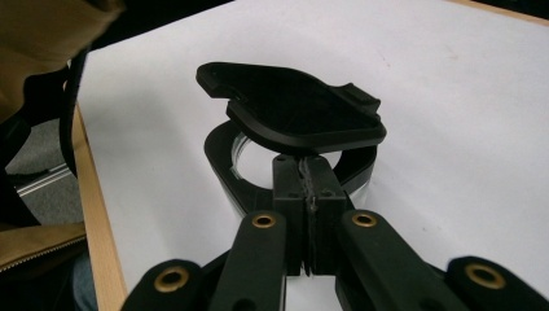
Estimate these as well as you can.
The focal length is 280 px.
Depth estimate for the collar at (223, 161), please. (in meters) roughly 0.144m
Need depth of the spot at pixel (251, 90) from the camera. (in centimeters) roughly 13.3cm
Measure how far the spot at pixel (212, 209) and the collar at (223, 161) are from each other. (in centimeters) roughly 9.0cm
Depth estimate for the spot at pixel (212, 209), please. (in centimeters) roughly 22.1cm
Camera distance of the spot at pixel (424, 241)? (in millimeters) roughly 185mm
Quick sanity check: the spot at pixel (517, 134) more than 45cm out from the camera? no
